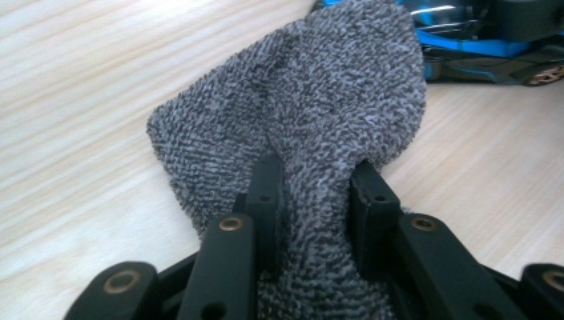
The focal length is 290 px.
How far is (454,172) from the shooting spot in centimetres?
13.7

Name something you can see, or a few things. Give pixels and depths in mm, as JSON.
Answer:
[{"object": "grey terry cloth", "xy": [319, 108], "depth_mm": 86}]

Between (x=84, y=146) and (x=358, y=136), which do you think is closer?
(x=358, y=136)

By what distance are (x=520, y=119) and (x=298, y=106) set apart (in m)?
0.137

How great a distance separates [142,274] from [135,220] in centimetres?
6.5

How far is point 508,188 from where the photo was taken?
0.138 metres

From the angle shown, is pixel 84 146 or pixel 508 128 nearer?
pixel 84 146

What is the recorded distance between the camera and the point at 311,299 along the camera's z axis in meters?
0.071

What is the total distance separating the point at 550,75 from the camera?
0.486ft

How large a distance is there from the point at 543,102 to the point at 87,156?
0.751 feet

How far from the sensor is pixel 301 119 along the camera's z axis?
8.8 centimetres

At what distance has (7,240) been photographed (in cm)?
10.5

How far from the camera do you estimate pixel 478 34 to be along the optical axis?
0.131m

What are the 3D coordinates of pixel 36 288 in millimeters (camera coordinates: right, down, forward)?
(-87, 45, 102)

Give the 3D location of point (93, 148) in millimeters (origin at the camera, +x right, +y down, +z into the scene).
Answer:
(-78, -5, 119)

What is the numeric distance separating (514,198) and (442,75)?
0.224ft

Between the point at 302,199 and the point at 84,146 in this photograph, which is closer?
the point at 302,199

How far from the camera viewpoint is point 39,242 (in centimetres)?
10.6
